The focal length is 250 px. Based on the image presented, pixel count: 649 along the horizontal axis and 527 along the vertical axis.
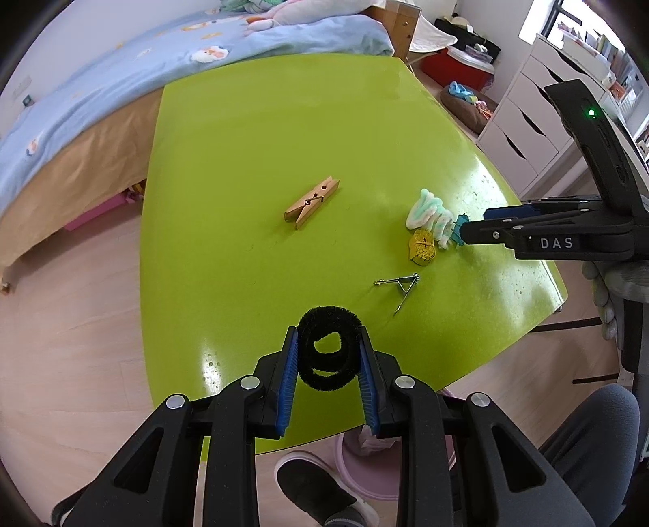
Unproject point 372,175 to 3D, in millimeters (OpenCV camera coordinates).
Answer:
(45, -99, 233)

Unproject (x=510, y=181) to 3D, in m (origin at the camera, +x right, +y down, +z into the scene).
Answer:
(0.789, -0.405, 0.807)

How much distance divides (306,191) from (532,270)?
0.263m

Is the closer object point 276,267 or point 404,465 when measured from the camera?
point 404,465

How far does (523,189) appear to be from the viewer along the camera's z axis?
0.758 meters

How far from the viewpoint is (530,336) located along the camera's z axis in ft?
1.947

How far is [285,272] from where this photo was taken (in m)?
0.186

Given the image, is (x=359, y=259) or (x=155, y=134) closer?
(x=359, y=259)

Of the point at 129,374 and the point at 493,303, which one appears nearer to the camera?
the point at 493,303

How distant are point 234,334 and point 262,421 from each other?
111 mm

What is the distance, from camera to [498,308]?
191mm

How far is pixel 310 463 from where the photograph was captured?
1.360ft

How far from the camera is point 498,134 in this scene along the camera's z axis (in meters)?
0.762

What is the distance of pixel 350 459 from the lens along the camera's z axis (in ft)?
1.234

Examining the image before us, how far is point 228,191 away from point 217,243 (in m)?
0.055

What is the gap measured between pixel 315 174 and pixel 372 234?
8.3 cm

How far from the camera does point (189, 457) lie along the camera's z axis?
51 millimetres

